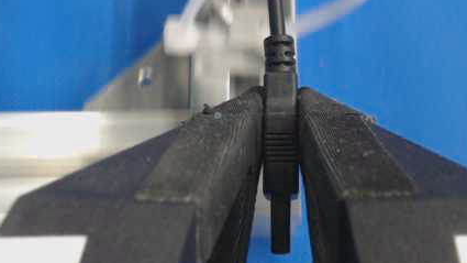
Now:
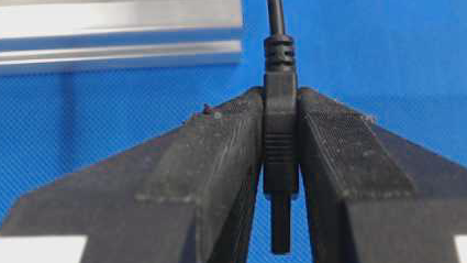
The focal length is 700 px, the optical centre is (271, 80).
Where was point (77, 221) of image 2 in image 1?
on the gripper
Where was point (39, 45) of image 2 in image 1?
hidden
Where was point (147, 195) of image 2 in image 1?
on the gripper
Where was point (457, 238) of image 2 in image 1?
on the gripper
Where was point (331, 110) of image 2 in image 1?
on the gripper
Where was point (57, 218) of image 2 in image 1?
on the gripper
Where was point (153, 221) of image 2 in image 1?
on the gripper
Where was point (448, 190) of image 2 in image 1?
on the gripper
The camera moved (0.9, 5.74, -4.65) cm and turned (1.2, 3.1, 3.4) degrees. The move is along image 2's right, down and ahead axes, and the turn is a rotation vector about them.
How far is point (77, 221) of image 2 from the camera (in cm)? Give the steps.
Match in image 1: it moves with the camera, so can't triangulate
Depth: about 7.3 cm
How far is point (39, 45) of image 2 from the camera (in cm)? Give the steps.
Match in image 1: hidden, so can't triangulate
Depth: about 22.6 cm
